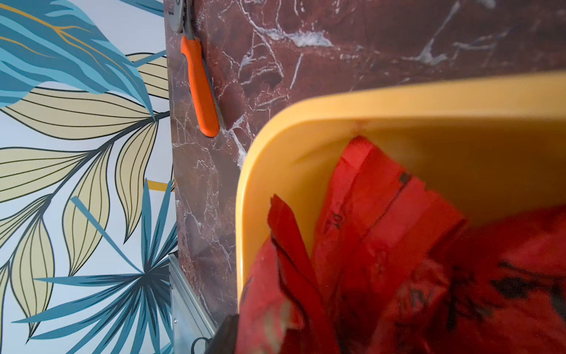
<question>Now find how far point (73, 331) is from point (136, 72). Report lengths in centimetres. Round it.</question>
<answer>45</answer>
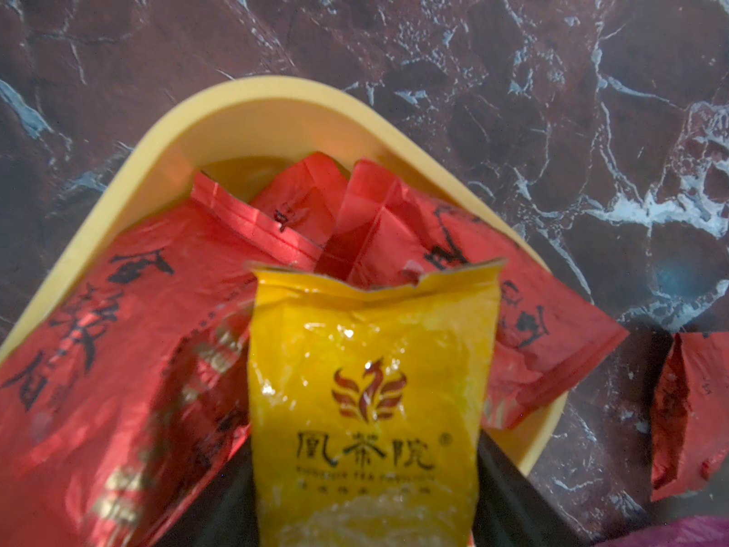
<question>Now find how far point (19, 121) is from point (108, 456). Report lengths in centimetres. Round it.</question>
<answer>15</answer>
